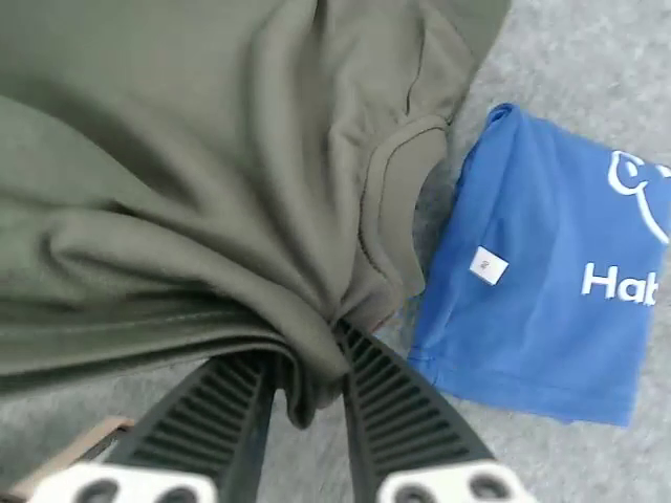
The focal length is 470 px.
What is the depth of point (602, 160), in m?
0.275
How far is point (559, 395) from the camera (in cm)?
27.2
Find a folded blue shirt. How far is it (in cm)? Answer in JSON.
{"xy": [546, 284], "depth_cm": 26.5}
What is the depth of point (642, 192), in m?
0.278
